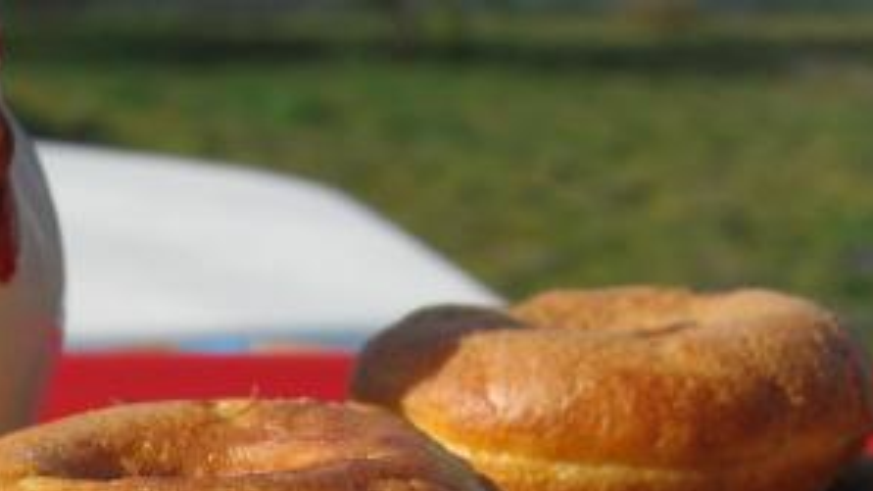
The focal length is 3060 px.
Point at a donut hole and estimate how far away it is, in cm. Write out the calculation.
Location: (113, 463)
Endpoints: (36, 460), (207, 471)
Span in the image = √((207 − 36)² + (471 − 460)²) = 171 px
Actual span ≈ 1.8 cm
Depth = focal length × actual span / span in the image = 3060 × 1.8 / 171 = 32.2 cm
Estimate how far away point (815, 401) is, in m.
0.349
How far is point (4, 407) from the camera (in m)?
0.374
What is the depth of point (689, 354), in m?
0.349
